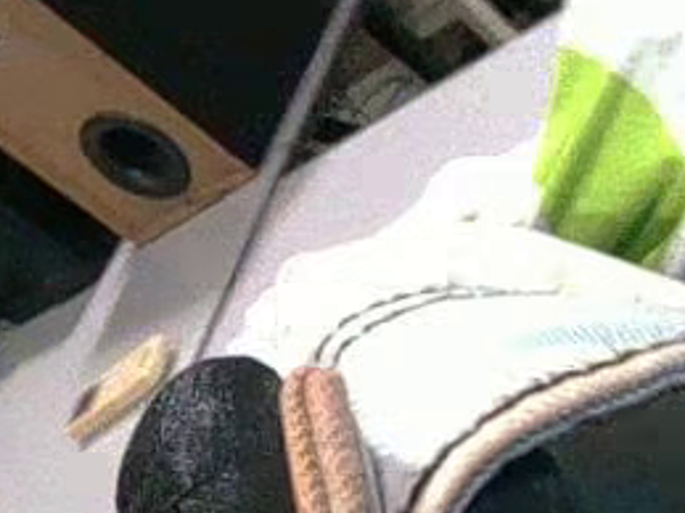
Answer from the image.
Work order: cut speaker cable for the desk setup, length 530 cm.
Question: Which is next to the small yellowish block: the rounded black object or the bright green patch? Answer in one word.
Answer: Black

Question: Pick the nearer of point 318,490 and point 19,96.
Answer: point 318,490

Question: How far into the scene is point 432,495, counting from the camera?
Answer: 6.7 centimetres

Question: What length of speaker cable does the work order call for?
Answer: The work order calls for 530 cm of speaker cable.

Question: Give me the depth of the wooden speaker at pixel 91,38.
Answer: 84.0 centimetres

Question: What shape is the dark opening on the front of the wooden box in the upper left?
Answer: Round, like a circle

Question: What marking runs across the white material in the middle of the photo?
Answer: Two dark, curved lines run side by side across it.

